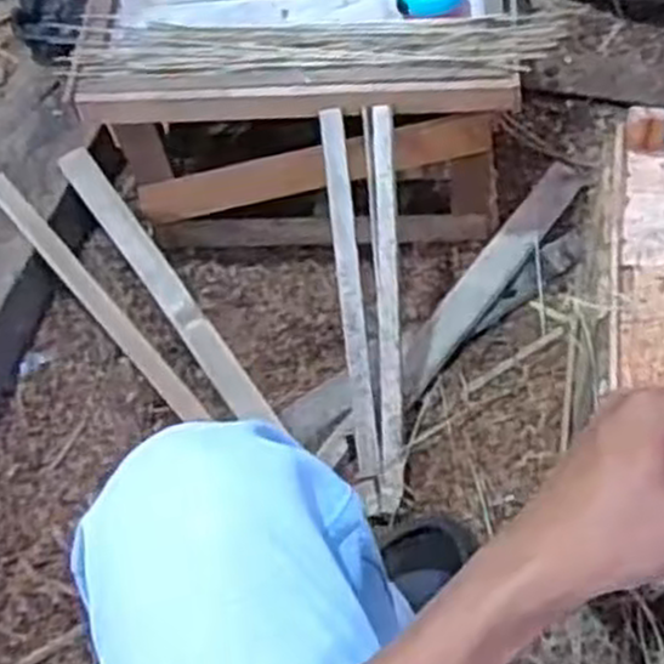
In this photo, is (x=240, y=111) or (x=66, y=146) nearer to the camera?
(x=240, y=111)

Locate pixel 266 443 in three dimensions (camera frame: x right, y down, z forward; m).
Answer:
(-0.029, 0.049, 0.451)

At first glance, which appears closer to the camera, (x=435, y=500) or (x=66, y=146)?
(x=435, y=500)

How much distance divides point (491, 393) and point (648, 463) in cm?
51.4

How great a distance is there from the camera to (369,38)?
80.2 centimetres

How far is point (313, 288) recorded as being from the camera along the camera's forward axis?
97.7 cm

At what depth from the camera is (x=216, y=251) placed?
3.277 feet

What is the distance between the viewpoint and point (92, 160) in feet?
3.18

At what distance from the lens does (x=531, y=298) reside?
919 mm

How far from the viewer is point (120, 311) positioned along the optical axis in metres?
0.94

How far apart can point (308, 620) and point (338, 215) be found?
0.46 m

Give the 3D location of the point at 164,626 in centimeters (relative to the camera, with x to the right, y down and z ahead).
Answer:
(-6.6, 11.7, 41.3)

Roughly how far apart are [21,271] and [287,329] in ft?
0.84

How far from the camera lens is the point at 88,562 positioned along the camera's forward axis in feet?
1.44

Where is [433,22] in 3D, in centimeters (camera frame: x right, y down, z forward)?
(9.0, -27.5, 80.4)

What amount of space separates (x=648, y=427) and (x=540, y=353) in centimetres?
51.9

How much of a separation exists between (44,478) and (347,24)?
1.640 ft

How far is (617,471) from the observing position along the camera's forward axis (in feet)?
1.22

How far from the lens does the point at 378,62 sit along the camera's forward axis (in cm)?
78.3

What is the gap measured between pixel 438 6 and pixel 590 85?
0.28 meters
